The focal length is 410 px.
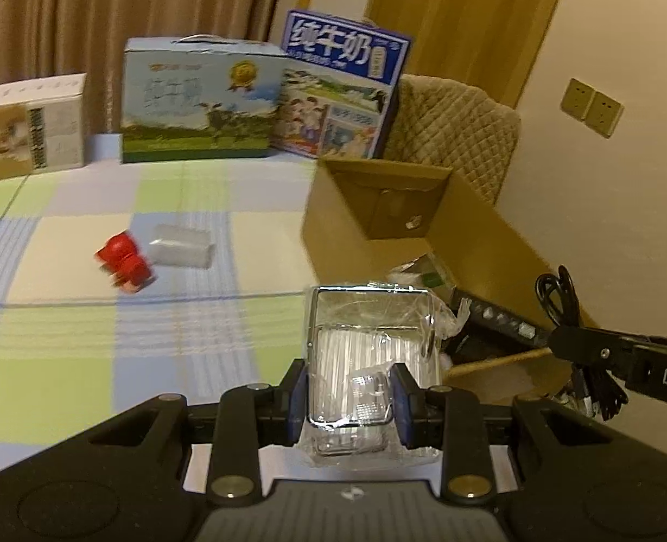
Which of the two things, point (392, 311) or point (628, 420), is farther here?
point (628, 420)

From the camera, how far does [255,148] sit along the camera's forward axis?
71.4 cm

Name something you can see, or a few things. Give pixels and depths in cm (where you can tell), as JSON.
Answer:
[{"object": "cable", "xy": [560, 297]}, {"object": "checked worktop", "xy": [64, 319], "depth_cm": 36.7}, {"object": "white carton", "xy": [37, 129], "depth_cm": 49.1}, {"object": "small clear plastic case", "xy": [183, 247]}, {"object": "blue milk box", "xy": [343, 85], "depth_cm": 67.6}, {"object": "plastic-wrapped wire rack", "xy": [370, 357]}]

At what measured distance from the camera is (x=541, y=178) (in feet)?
3.04

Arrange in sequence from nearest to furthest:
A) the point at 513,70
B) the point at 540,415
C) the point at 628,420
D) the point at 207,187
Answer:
the point at 540,415 → the point at 207,187 → the point at 628,420 → the point at 513,70

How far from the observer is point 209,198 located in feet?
1.95

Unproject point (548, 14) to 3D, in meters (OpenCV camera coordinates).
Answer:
(0.546, -0.667, 0.787)

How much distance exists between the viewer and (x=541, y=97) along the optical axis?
0.89 metres

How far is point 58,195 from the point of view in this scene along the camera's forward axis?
515mm

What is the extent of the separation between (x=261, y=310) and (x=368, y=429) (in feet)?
1.07

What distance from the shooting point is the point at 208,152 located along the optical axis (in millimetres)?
676

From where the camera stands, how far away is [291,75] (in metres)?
0.68

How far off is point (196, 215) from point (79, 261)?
18.4 cm

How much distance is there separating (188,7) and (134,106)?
960 millimetres

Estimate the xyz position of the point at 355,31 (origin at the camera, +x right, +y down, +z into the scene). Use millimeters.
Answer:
(33, -414, 613)

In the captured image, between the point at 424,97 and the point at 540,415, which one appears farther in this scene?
the point at 424,97

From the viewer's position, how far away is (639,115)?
0.64 metres

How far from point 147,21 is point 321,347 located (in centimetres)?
158.2
